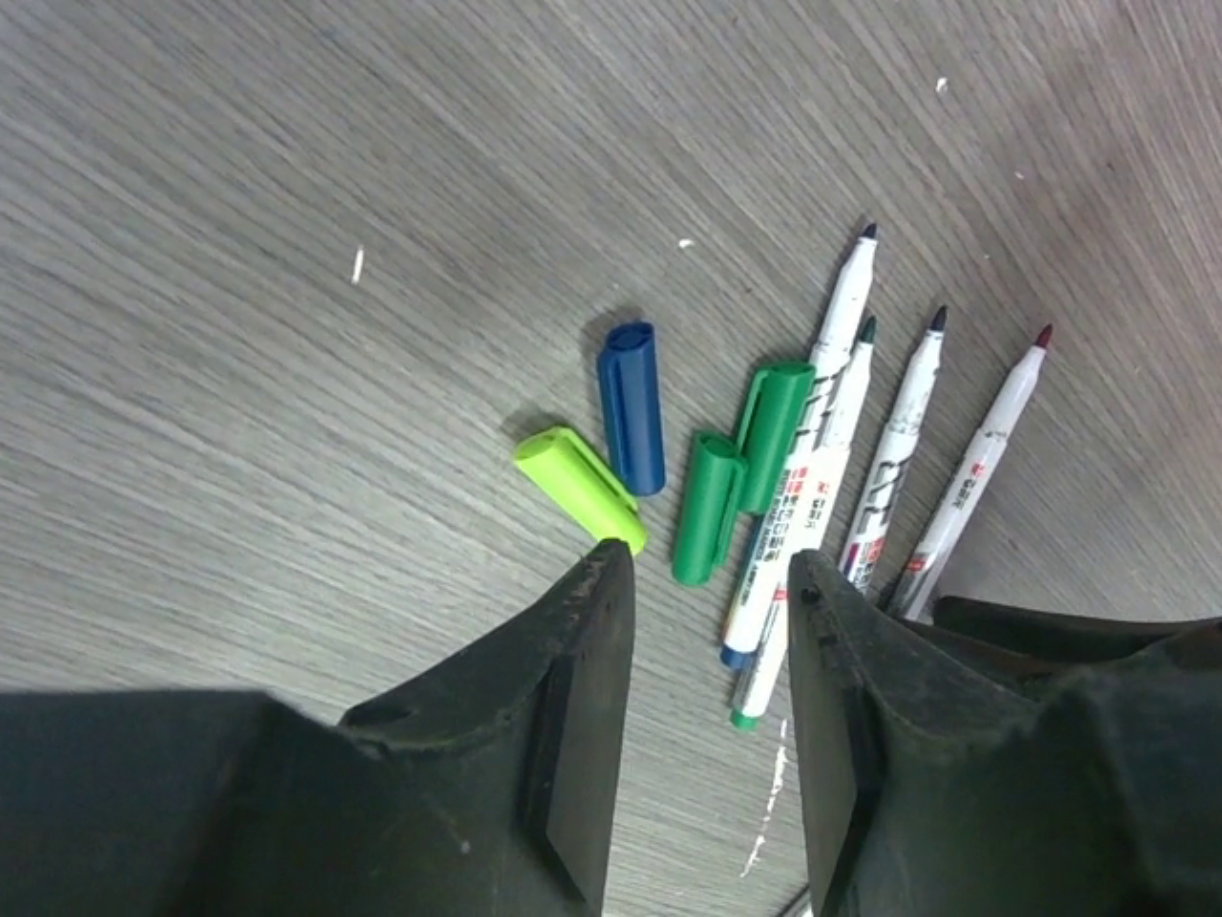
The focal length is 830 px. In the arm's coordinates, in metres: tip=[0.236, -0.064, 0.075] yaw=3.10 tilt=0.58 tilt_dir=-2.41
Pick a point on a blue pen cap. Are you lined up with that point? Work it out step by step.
Blue pen cap: at (627, 363)
Going straight down, the gripper lands at: (609, 442)
Offset right in the picture ≈ 0.005 m
Offset up in the picture ≈ 0.020 m
Picture right, in the arm's axes = (cos(yaw), sin(yaw)) = (cos(3.10), sin(3.10)) = (-0.999, 0.042)
Picture up, in the arm's axes = (-sin(yaw), cos(yaw)) = (-0.042, -0.999)
Move = offset right × picture right + offset up × picture up = 0.005 × (-0.999, 0.042) + 0.020 × (-0.042, -0.999) = (-0.006, -0.020) m
Target = tip + move = (0.236, -0.064) + (-0.006, -0.020) = (0.230, -0.084) m
Distance to move = √((-0.006)² + (-0.020)²) = 0.021 m
Lined up (within 0.02 m)? 0.021 ≥ 0.02, so no
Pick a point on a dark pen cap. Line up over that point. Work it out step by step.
Dark pen cap: at (716, 472)
Going straight down, the gripper lands at: (609, 442)
Offset right in the picture ≈ 0.027 m
Offset up in the picture ≈ -0.013 m
Picture right, in the arm's axes = (cos(yaw), sin(yaw)) = (cos(3.10), sin(3.10)) = (-0.999, 0.042)
Picture up, in the arm's axes = (-sin(yaw), cos(yaw)) = (-0.042, -0.999)
Move = offset right × picture right + offset up × picture up = 0.027 × (-0.999, 0.042) + (-0.013) × (-0.042, -0.999) = (-0.026, 0.014) m
Target = tip + move = (0.236, -0.064) + (-0.026, 0.014) = (0.210, -0.050) m
Distance to move = √((-0.026)² + 0.014²) = 0.030 m
Lined up before the move (within 0.02 m)? 0.030 ≥ 0.02, so no
